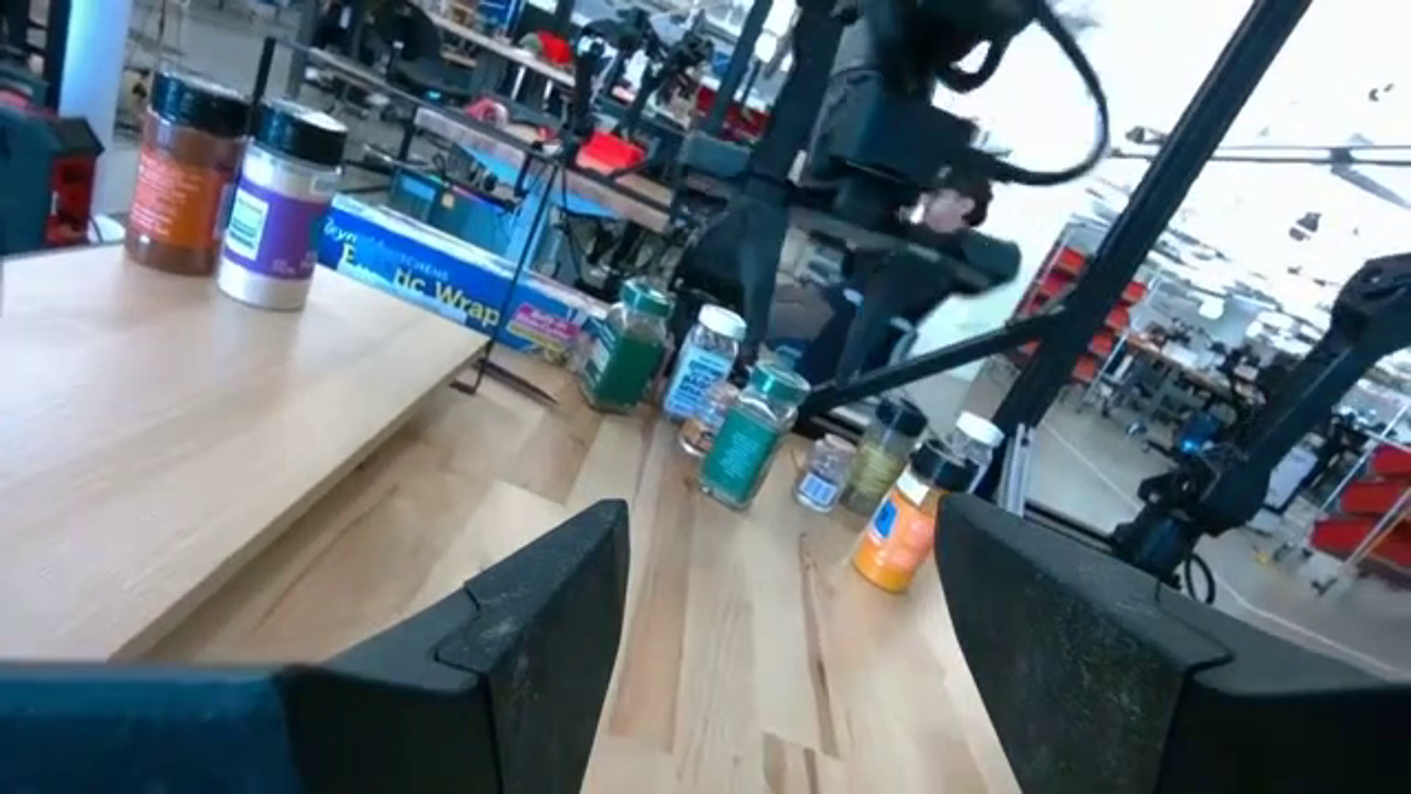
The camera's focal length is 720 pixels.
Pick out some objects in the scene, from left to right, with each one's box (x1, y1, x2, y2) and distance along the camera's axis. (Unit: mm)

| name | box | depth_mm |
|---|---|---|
| wooden board | [0, 247, 485, 657] | 283 |
| brown spice bottle | [126, 71, 251, 276] | 374 |
| wooden board | [150, 353, 1019, 794] | 396 |
| small glass spice jar | [218, 99, 348, 311] | 383 |
| red storage bin | [580, 132, 646, 170] | 2272 |
| small glass spice jar | [679, 379, 739, 457] | 616 |
| green spice bottle | [699, 364, 811, 509] | 539 |
| small glass spice jar | [796, 434, 855, 514] | 613 |
| small glass spice jar | [842, 397, 928, 516] | 631 |
| clear bottle with white cap | [941, 412, 1005, 487] | 702 |
| red storage bin | [1338, 481, 1407, 516] | 3865 |

